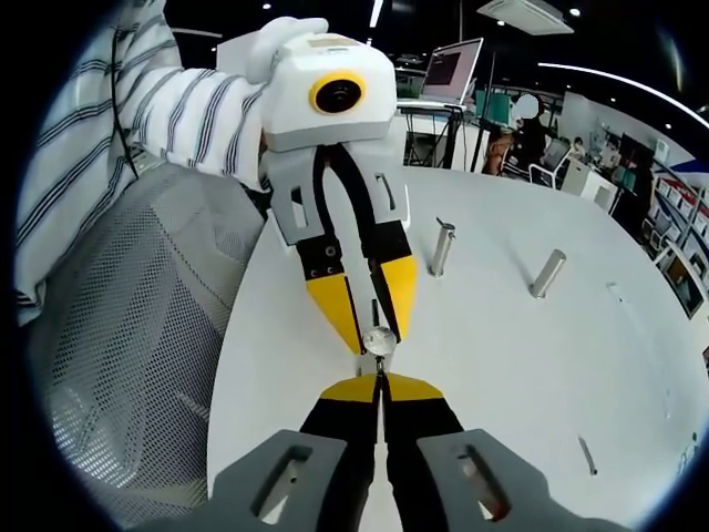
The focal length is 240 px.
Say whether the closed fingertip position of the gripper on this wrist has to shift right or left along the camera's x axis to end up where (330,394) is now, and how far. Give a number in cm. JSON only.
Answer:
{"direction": "left", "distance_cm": 2.1}

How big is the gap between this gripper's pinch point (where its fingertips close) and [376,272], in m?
0.06

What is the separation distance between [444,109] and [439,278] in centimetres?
52.1

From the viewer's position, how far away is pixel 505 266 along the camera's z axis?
0.922 feet

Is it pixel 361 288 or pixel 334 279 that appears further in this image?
pixel 361 288

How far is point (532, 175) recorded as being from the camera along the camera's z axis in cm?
167.6

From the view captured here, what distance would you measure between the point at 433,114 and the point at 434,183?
1.147 feet

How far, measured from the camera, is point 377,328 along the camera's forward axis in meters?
0.13

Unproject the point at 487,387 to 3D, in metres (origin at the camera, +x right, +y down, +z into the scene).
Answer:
(0.101, 0.099, 0.165)

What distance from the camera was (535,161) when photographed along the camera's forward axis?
5.268ft

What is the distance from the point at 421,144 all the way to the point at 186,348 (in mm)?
2658

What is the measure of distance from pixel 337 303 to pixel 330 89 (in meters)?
0.11

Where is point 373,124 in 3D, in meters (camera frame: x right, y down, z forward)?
(0.002, -0.086, 0.118)

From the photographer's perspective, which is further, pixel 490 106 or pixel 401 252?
pixel 490 106

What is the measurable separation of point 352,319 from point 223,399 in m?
0.14

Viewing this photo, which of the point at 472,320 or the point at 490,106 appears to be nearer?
the point at 472,320

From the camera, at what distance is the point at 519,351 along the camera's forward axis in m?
0.19

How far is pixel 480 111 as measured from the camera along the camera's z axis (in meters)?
1.41

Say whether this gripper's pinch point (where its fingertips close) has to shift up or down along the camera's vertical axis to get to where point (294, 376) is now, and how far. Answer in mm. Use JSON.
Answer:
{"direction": "down", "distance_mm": 23}

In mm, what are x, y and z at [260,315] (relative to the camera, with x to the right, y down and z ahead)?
(-108, 43, 213)

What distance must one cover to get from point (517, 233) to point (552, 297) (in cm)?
14.8

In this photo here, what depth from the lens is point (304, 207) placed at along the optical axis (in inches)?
4.89

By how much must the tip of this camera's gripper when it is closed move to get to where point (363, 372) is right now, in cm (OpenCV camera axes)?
(-0.9, 2.0, 5.1)

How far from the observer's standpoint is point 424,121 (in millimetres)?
1692

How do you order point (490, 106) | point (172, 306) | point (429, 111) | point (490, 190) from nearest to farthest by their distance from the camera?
point (172, 306)
point (490, 190)
point (429, 111)
point (490, 106)

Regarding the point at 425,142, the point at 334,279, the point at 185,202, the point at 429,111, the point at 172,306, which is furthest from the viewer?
the point at 425,142

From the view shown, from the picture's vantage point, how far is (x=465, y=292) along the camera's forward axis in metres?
0.25
